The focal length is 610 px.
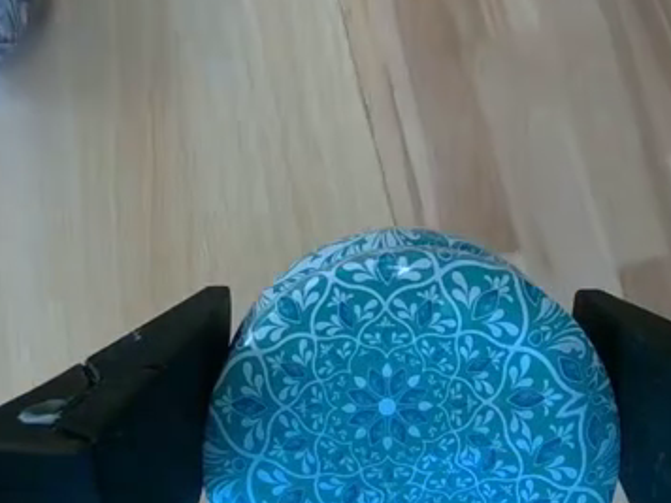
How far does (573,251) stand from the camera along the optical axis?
12.22 inches

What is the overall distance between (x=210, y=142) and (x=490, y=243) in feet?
0.597

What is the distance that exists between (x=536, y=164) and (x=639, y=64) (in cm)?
8.1

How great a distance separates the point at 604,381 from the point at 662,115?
11.14 inches

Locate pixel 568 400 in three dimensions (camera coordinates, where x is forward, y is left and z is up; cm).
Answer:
(8.3, -3.2, -2.0)

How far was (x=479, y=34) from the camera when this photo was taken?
0.331m

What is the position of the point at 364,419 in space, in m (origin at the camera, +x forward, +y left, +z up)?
(0.083, -0.004, -0.023)

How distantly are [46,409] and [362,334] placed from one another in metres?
0.038

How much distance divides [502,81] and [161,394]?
0.293m

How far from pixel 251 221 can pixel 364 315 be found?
0.097 m

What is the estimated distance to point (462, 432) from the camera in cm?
8.3

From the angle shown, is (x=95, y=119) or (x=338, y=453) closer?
(x=338, y=453)

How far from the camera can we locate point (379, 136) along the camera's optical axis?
1.073 ft

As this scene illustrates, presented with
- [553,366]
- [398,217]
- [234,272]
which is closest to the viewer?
[553,366]

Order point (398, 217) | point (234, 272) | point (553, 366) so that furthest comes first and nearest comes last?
1. point (398, 217)
2. point (234, 272)
3. point (553, 366)

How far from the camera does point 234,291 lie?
0.172 m

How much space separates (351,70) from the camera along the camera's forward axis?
7.02 inches

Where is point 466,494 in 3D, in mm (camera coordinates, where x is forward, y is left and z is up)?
(84, -18, -33)

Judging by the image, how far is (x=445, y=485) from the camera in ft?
0.276

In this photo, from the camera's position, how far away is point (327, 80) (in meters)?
0.178

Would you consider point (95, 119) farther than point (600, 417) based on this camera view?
Yes

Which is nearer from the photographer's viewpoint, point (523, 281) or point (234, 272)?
point (523, 281)

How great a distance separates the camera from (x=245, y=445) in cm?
8.4
